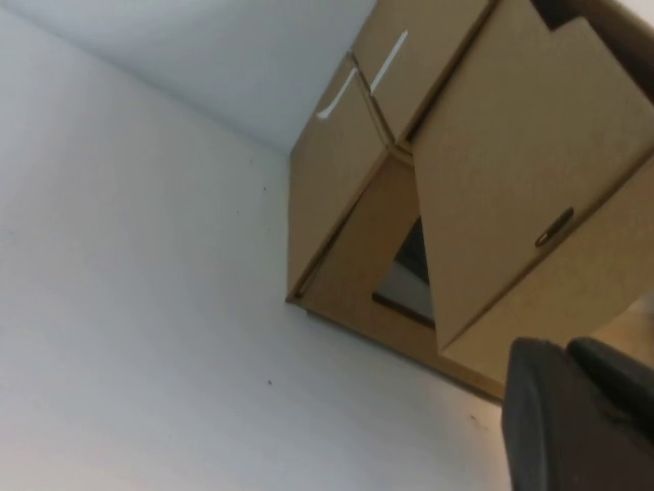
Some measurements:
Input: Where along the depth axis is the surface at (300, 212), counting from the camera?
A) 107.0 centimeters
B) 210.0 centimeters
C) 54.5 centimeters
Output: C)
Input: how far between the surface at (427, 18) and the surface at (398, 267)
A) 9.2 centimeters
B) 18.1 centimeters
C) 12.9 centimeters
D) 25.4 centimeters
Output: B)
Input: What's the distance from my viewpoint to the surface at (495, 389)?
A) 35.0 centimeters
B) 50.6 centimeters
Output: B)
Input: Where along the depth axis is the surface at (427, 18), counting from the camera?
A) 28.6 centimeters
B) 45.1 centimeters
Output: B)
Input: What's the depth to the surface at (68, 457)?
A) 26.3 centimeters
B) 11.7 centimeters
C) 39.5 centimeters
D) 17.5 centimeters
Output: A)
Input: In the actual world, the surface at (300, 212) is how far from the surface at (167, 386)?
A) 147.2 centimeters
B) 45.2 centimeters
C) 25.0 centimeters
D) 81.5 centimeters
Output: C)
